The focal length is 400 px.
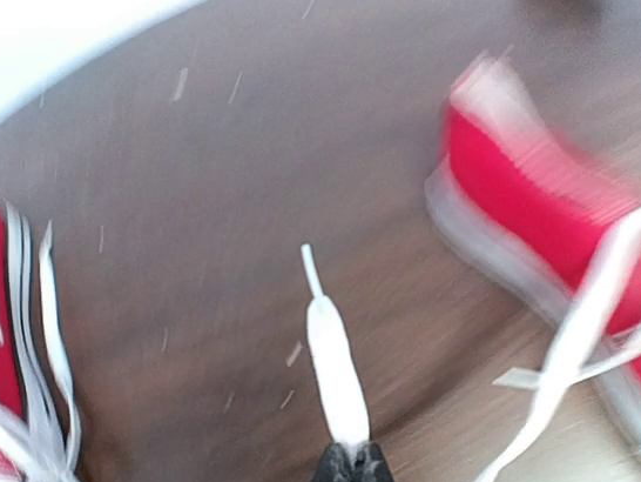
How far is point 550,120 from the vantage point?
0.227 m

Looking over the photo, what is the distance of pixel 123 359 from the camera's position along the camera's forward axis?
0.199 metres

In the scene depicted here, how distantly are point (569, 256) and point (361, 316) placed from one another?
100 mm

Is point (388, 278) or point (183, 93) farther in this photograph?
point (183, 93)

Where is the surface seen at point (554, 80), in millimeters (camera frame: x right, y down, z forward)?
(174, -123, 245)

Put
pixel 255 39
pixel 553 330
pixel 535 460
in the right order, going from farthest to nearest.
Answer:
pixel 255 39 → pixel 553 330 → pixel 535 460

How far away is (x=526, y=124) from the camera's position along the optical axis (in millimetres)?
228

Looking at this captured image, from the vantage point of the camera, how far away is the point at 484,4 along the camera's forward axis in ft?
1.003

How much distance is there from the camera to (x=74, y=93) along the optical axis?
35.3 centimetres

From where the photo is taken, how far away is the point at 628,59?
24.9cm

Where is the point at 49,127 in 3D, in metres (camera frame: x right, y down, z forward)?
(-0.279, -0.117, 0.332)

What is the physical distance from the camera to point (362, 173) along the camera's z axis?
9.01 inches

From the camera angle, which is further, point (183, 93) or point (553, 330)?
point (183, 93)

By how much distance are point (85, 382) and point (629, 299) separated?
27.4cm

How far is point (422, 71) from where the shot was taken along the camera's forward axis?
10.48 inches

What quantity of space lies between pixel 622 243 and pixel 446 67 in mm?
200

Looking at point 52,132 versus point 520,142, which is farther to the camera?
point 52,132

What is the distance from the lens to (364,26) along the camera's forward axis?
1.005 feet

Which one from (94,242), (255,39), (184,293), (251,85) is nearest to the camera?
(184,293)

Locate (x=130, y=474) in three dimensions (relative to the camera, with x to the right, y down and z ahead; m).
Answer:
(-0.102, 0.120, 0.166)

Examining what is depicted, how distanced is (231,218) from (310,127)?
0.262ft

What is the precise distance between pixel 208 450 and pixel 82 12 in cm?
47.3

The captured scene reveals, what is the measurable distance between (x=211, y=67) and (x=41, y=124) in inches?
8.17
